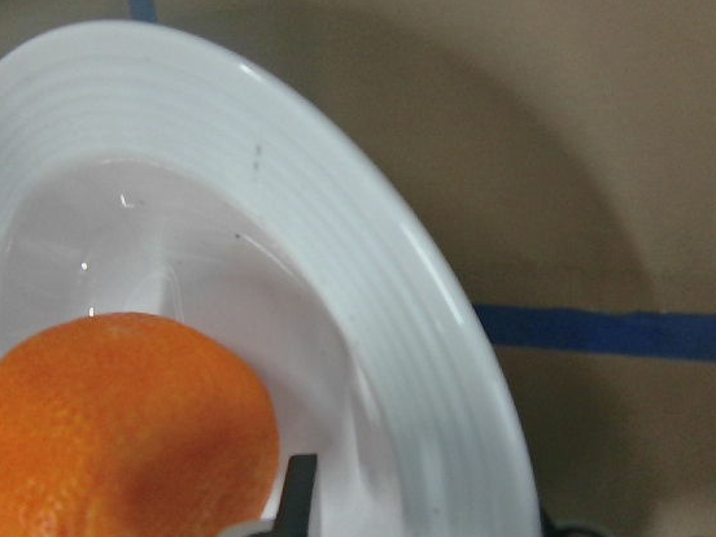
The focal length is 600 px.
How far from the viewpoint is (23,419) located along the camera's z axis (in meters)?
0.136

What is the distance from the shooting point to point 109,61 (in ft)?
0.458

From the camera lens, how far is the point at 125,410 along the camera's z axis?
13.6cm

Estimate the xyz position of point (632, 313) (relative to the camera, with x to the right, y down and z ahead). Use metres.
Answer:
(0.057, 0.009, 0.126)

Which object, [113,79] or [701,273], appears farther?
[113,79]

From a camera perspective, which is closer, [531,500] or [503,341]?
[531,500]

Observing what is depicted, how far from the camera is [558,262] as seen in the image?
0.131 meters

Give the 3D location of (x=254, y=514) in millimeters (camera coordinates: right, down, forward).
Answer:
(-28, 66, 160)

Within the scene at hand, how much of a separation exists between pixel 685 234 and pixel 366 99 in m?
0.075

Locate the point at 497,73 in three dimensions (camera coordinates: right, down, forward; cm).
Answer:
(3.0, -4.2, 12.9)

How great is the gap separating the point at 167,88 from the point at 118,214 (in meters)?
0.048

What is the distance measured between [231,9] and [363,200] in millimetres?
79

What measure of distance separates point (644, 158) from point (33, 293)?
179 mm

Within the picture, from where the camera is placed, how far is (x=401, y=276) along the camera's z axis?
0.375 feet

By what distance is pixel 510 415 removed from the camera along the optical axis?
112 millimetres

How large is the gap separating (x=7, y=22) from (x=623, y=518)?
24.0 cm

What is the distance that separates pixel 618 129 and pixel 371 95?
5.5 centimetres

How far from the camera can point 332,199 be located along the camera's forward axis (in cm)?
11.8

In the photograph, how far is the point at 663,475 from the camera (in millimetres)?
131

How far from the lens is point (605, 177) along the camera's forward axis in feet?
0.405

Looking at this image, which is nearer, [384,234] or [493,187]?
[384,234]
